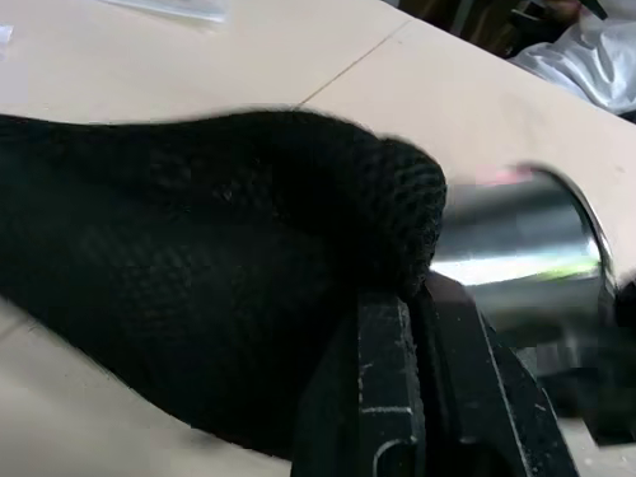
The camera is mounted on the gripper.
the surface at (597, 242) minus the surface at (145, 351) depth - 3.5 cm
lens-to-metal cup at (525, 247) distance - 13.3 cm
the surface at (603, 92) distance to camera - 90.9 cm
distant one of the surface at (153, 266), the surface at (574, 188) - the surface at (574, 188)
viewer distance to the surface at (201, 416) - 10.2 cm
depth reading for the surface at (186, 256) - 10.1 cm
